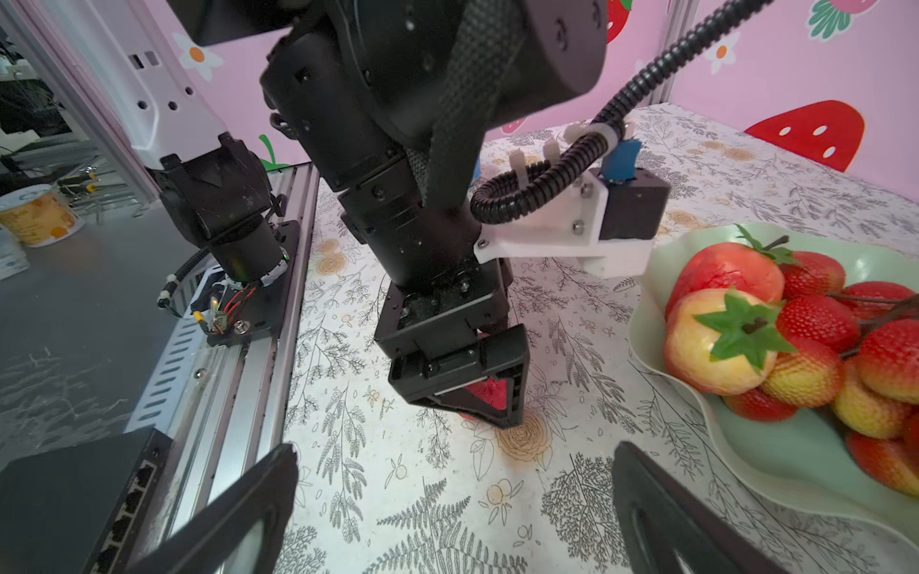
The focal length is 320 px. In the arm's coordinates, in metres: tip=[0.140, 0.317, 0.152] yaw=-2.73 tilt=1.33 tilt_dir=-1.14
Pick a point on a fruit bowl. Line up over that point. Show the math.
Fruit bowl: pixel (790, 459)
Spot straight below the gripper: (469, 569)
Offset right in the picture ≈ 0.206 m
Offset up in the picture ≈ 0.044 m
Picture right, in the arm's axes = (cos(yaw), sin(yaw)) = (cos(-2.73), sin(-2.73)) = (-0.916, -0.400)
Picture up, in the arm's axes = (-sin(yaw), cos(yaw)) = (0.400, -0.916)
Move = offset right × picture right + offset up × picture up = 0.206 × (-0.916, -0.400) + 0.044 × (0.400, -0.916) = (-0.171, -0.123) m
Target = tip + move = (0.140, 0.317) + (-0.171, -0.123) = (-0.031, 0.194) m
Length of the move = √((-0.171)² + (-0.123)²) = 0.211 m
Lined up already (within 0.02 m)? 0.211 ≥ 0.02, so no
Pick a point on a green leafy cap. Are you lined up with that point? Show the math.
Green leafy cap: pixel (745, 324)
Spot straight below the gripper: (469, 569)
Offset right in the picture ≈ 0.156 m
Offset up in the picture ≈ 0.077 m
Picture right, in the arm's axes = (cos(yaw), sin(yaw)) = (cos(-2.73), sin(-2.73)) = (-0.916, -0.400)
Picture up, in the arm's axes = (-sin(yaw), cos(yaw)) = (0.400, -0.916)
Move = offset right × picture right + offset up × picture up = 0.156 × (-0.916, -0.400) + 0.077 × (0.400, -0.916) = (-0.112, -0.133) m
Target = tip + move = (0.140, 0.317) + (-0.112, -0.133) = (0.028, 0.184) m
Length of the move = √((-0.112)² + (-0.133)²) = 0.174 m
Lined up (within 0.02 m)? 0.174 ≥ 0.02, so no
